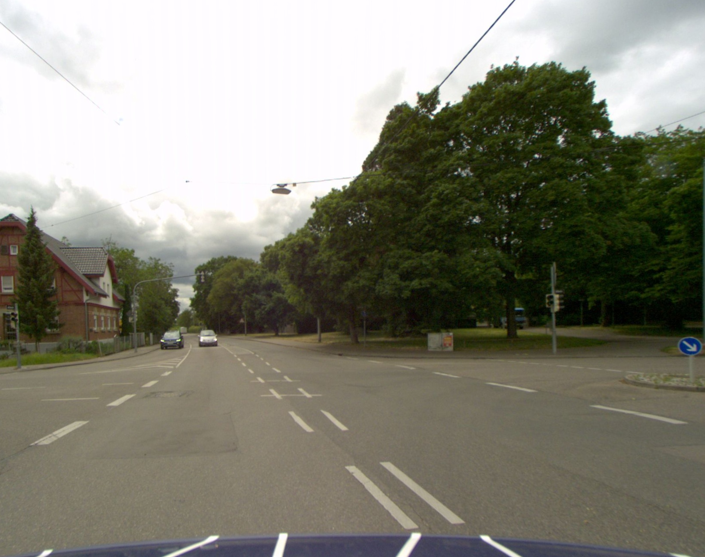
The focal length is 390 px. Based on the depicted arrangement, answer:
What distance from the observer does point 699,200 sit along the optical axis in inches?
1106

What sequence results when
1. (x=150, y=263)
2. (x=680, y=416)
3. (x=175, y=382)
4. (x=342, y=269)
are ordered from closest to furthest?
(x=680, y=416)
(x=175, y=382)
(x=342, y=269)
(x=150, y=263)

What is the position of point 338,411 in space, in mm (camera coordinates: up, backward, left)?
(-2672, -7699, 308)

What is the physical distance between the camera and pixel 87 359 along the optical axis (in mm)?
21949

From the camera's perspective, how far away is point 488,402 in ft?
29.5

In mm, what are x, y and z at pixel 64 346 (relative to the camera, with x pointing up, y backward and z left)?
(-4187, -22321, 18610)

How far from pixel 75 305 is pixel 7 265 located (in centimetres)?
546

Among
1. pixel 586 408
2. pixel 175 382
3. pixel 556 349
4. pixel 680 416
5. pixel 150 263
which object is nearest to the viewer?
pixel 680 416

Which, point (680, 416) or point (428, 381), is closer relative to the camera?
point (680, 416)

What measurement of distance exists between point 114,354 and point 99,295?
586 cm

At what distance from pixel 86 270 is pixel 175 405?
28.4 metres

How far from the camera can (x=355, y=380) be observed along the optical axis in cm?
1252

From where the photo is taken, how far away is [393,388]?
10.7m

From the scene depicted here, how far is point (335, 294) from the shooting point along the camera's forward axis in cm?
2647

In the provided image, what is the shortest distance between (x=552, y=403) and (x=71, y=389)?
13.3 meters

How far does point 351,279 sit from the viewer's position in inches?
1007

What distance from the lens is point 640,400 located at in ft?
30.7

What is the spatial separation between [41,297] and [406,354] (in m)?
24.0

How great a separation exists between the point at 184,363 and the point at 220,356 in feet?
13.4

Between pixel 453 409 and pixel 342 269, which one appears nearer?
pixel 453 409

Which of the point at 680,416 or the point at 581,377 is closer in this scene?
the point at 680,416

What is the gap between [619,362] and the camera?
59.3ft

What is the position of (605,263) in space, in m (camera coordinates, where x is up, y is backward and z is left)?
(0.72, -31.63, -17.22)
